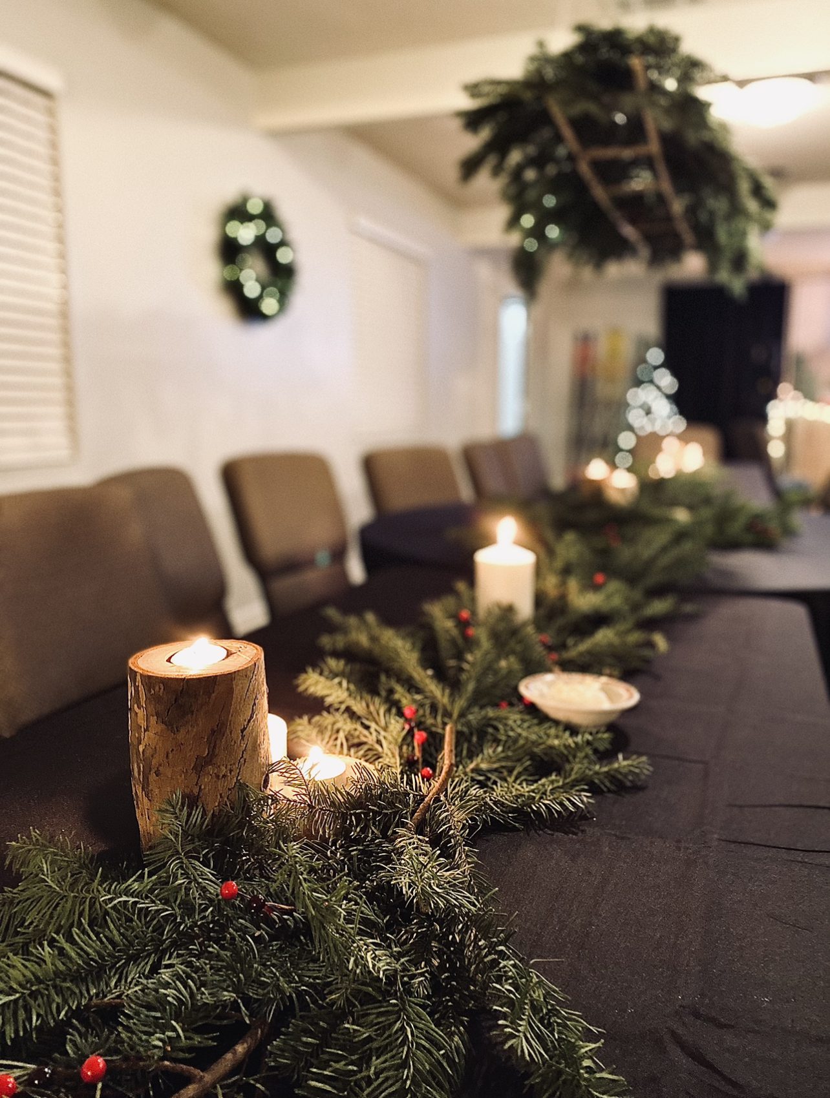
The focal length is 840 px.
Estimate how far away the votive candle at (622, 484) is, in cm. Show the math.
Endpoints: (620, 468), (620, 505)
Real span ≈ 8.6 cm
Apparent span = 505 - 468 = 37 px
Depth = focal length * real span / apparent span = 840 * 8.6 / 37 = 195.2 cm
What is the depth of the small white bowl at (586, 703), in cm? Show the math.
Endpoints: (518, 688), (639, 701)
Real span ≈ 11.8 cm
Apparent span = sqrt((639 - 518)^2 + (701 - 688)^2) = 122 px
Depth = focal length * real span / apparent span = 840 * 11.8 / 122 = 81.2 cm
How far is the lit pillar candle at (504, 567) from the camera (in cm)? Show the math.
Endpoints: (507, 515), (503, 604)
Real span ≈ 11.2 cm
Apparent span = sqrt((507 - 503)^2 + (604 - 515)^2) = 89 px
Depth = focal length * real span / apparent span = 840 * 11.2 / 89 = 105.7 cm
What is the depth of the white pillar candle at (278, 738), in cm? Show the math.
Endpoints: (273, 713), (277, 762)
Real span ≈ 3.8 cm
Apparent span = sqrt((277 - 273)^2 + (762 - 713)^2) = 49 px
Depth = focal length * real span / apparent span = 840 * 3.8 / 49 = 65.1 cm
